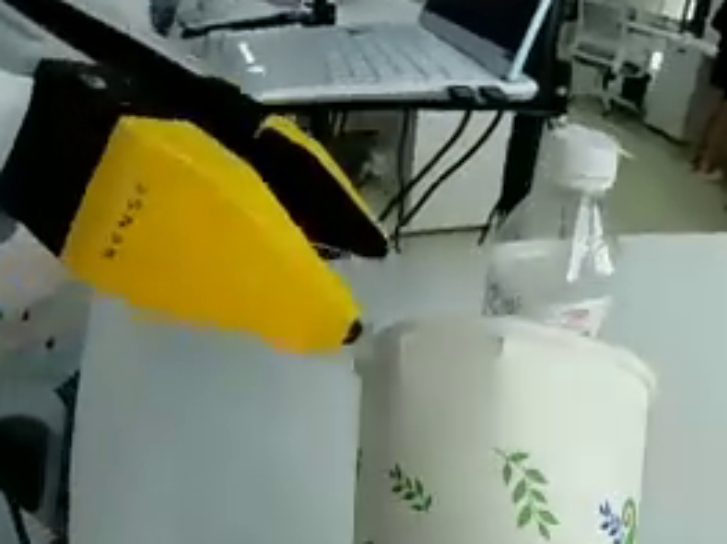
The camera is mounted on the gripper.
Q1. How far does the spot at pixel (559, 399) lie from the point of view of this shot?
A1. About 3.3 in

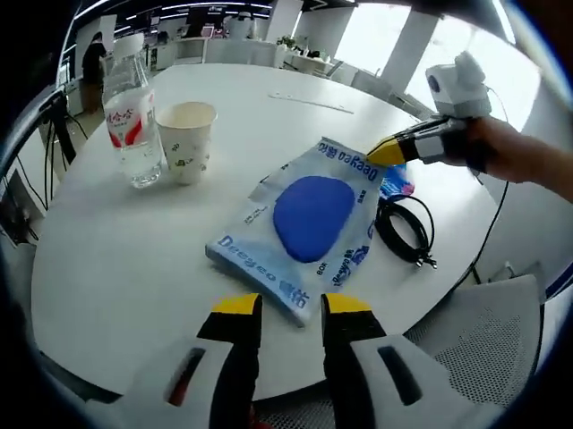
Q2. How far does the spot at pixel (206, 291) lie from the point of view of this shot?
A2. About 5.4 in

